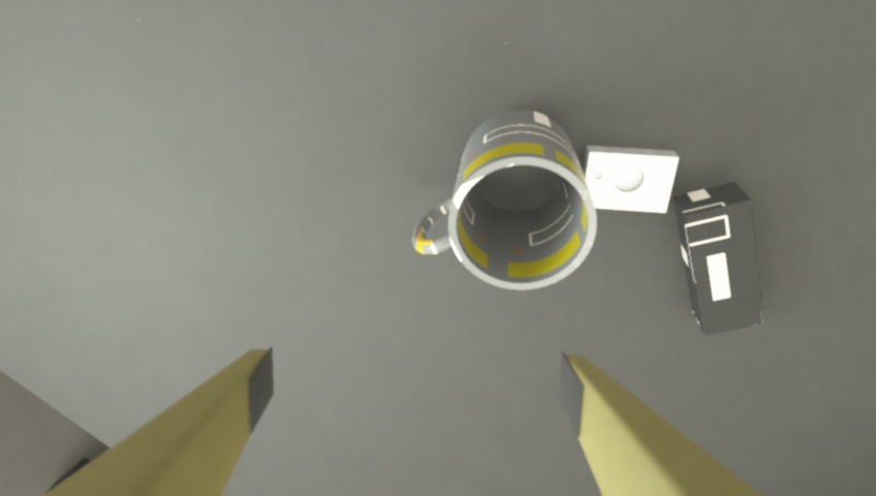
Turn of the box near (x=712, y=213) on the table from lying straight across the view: 72 deg
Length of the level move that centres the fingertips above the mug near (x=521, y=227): 6.7 cm
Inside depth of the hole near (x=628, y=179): 0.7 cm
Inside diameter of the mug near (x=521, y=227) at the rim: 8.2 cm
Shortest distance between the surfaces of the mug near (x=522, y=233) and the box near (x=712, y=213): 8.1 cm
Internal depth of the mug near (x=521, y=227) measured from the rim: 11.3 cm
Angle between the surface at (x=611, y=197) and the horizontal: 0 deg
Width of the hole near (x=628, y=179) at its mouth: 2.3 cm
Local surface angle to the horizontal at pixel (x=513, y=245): 89 deg
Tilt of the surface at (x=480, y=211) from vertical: 1 deg
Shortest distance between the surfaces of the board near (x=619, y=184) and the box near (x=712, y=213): 0.7 cm
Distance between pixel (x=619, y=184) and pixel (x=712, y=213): 7.0 cm
